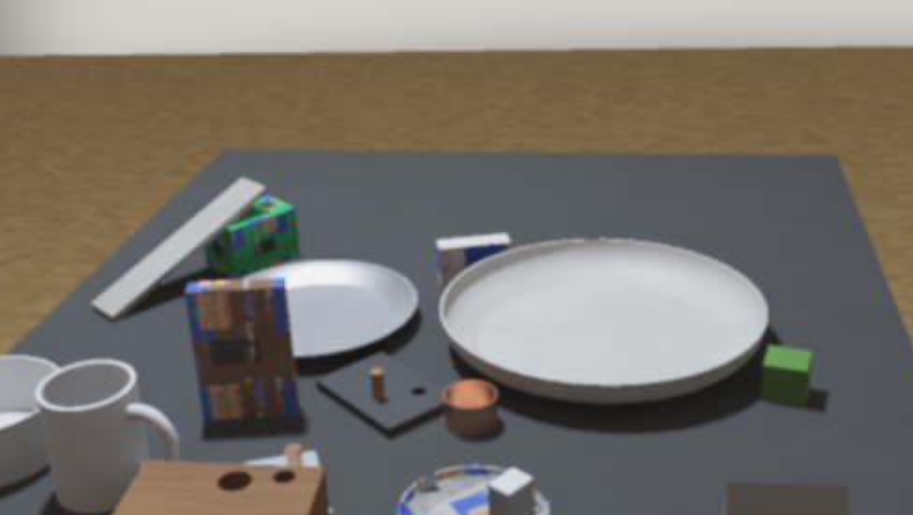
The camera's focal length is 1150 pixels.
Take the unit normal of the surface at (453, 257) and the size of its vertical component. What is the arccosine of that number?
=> 89°
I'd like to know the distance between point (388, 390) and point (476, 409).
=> 8.9 cm
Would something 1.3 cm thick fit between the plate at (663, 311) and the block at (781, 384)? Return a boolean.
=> False
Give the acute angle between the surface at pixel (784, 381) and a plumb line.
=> 0°
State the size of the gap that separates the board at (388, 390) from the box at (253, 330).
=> 2.3 cm
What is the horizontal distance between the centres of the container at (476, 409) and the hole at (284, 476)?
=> 20.9 cm
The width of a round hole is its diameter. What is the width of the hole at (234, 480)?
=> 2.1 cm
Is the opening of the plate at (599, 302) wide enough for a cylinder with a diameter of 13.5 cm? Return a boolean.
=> True
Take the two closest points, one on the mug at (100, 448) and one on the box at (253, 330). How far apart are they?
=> 6.4 cm
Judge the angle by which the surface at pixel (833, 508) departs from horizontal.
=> 67°
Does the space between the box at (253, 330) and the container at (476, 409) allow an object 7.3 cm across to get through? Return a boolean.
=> True
